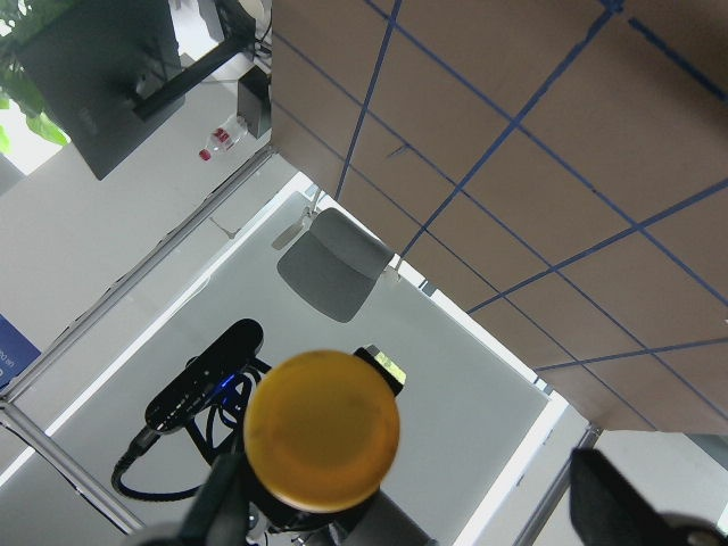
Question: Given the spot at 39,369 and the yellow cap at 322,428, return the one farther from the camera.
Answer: The spot at 39,369.

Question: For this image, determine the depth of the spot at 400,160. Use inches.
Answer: 42.3 inches.

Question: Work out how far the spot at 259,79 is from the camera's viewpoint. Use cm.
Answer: 133.3 centimetres.

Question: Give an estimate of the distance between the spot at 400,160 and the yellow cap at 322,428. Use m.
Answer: 0.972 metres.

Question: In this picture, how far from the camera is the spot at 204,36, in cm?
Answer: 138.9 centimetres.

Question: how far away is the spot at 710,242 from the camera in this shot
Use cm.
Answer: 71.5 centimetres.

